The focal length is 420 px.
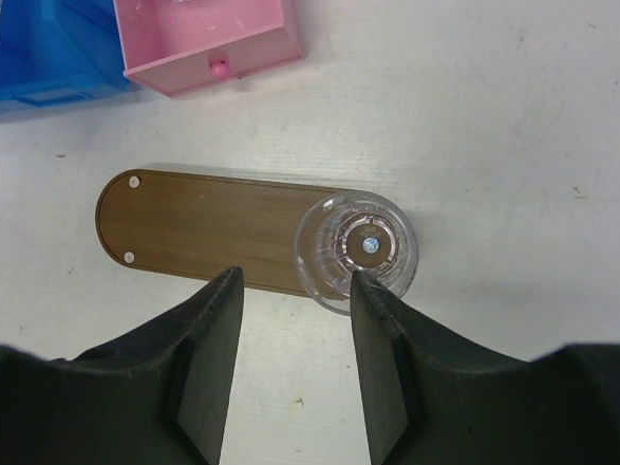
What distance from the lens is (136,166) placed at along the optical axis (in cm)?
44.0

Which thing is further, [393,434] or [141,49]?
[141,49]

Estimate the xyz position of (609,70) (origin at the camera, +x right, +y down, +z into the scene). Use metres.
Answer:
(0.246, -0.133, 0.339)

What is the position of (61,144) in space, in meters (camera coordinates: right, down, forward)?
(-0.281, -0.100, 0.461)

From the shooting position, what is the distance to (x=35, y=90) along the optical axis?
40.1 cm

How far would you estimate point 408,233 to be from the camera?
357 mm

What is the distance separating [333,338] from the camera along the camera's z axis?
1.309 feet

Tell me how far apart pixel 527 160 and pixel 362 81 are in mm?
160

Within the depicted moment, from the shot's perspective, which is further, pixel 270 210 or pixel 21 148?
pixel 21 148

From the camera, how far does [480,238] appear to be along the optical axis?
1.203 ft

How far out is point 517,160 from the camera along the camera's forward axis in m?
0.36

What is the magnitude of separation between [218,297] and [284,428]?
1.153 ft

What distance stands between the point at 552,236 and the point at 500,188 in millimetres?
59

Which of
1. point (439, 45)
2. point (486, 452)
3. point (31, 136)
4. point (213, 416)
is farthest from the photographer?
point (31, 136)

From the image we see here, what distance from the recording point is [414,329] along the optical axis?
0.09 m

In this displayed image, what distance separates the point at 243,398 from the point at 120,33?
1.191 feet

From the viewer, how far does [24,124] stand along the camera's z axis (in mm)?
471

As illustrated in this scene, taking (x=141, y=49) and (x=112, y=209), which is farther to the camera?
(x=112, y=209)

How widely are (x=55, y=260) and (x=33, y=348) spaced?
109 mm

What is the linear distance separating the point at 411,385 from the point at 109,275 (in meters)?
0.45

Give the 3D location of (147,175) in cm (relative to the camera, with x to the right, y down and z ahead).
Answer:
(-16.1, -5.6, 40.7)

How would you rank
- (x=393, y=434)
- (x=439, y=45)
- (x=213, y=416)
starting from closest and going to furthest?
(x=393, y=434), (x=213, y=416), (x=439, y=45)

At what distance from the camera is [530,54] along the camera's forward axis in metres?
0.35
